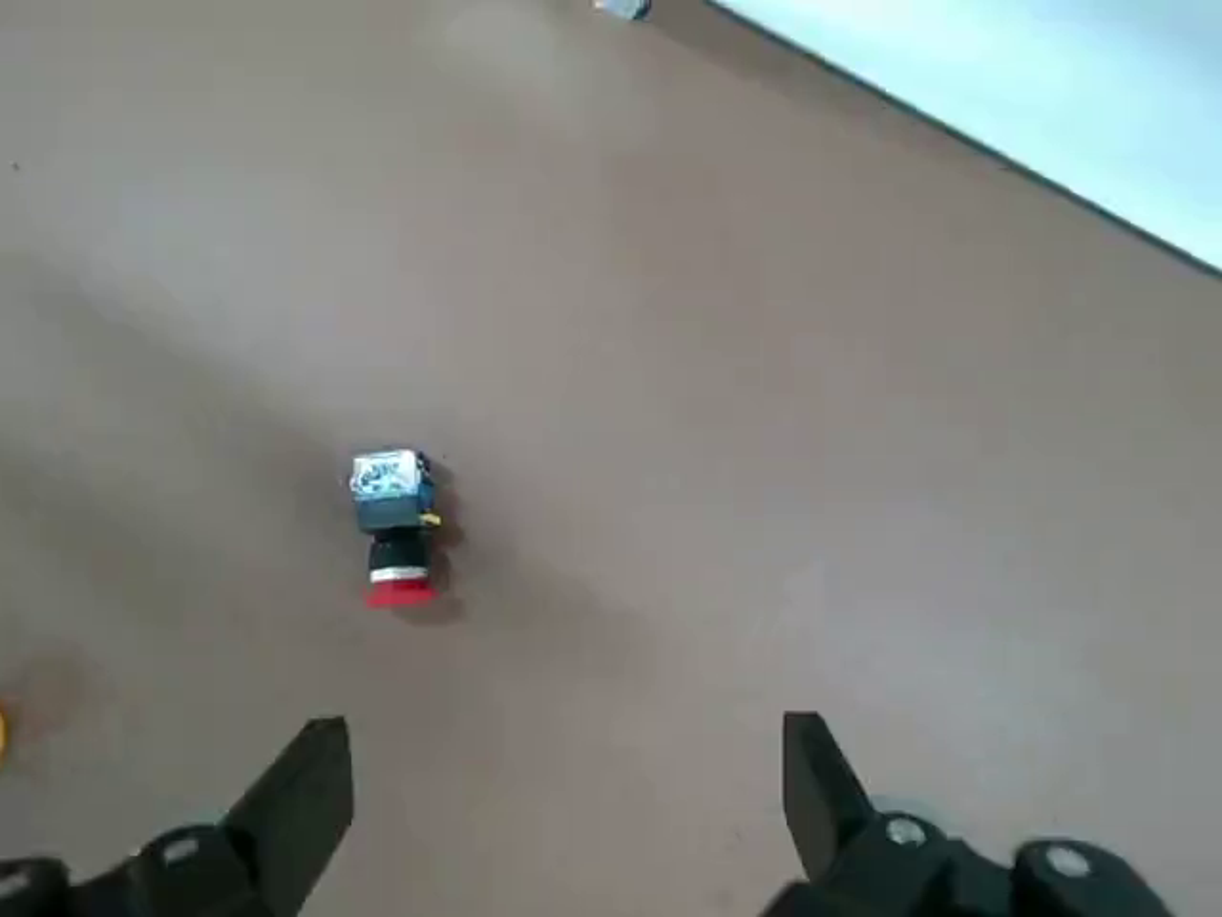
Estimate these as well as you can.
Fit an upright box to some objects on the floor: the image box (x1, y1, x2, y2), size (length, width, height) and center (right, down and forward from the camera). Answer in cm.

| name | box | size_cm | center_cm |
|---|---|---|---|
| small toy figure | [349, 449, 441, 608] | [7.4, 4.0, 4.1] | [-10.2, 3.5, 36.9] |

